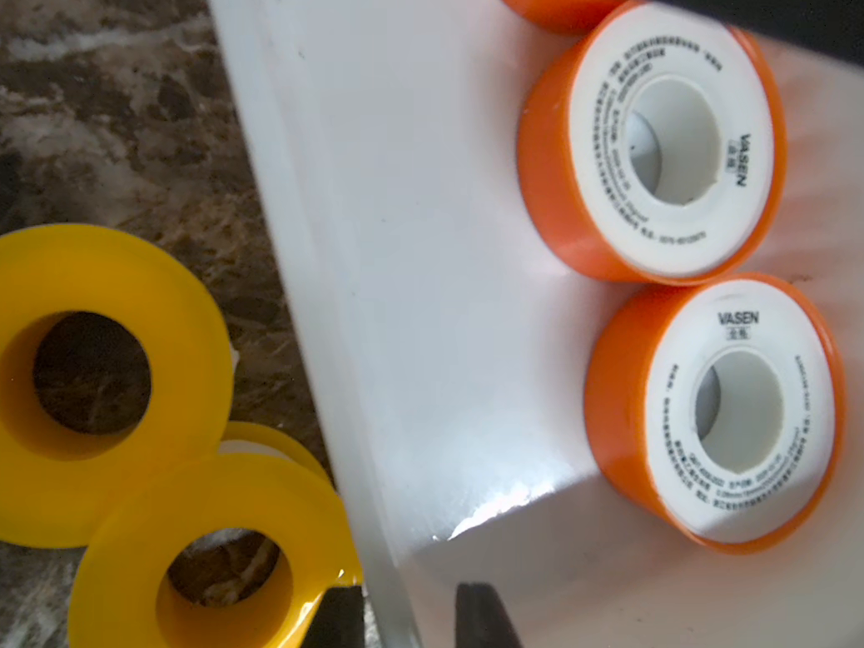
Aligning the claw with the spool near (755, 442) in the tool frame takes 10.0 cm to the right and 2.0 cm down.
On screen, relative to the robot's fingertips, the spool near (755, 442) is higher.
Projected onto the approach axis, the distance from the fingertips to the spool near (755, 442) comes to 6.3 cm.
